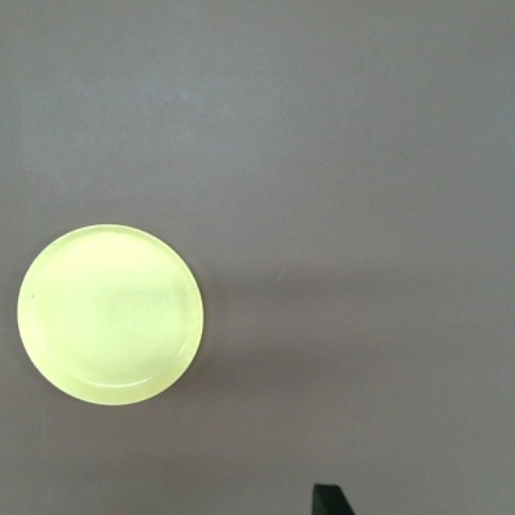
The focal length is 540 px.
Give the along-axis distance from the fingertip plane to the yellow plate @ <110, 310>. In cm, please. Just the number.
Answer: 38.6
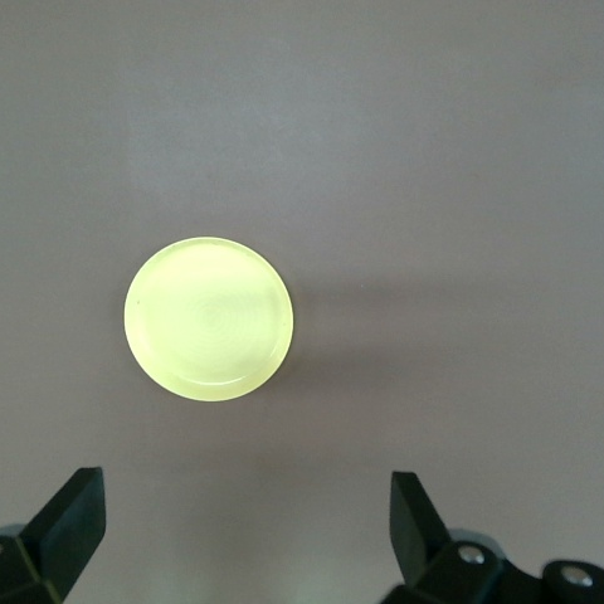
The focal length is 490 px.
Give the along-axis distance from the fingertip plane to the yellow plate @ <209, 305>. In cm, please. Just the number.
Answer: 38.5
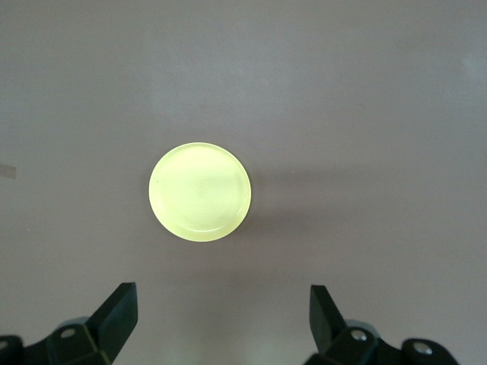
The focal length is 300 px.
Give the along-axis distance from the fingertip plane to the yellow plate @ <198, 184>. In cm, please. Just the number.
Answer: 38.5
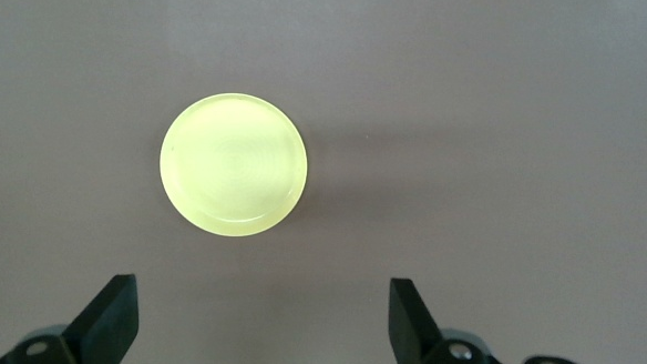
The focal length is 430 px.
Give the along-axis distance from the fingertip plane to the yellow plate @ <232, 157>. In cm, please. Just the number.
Answer: 38.9
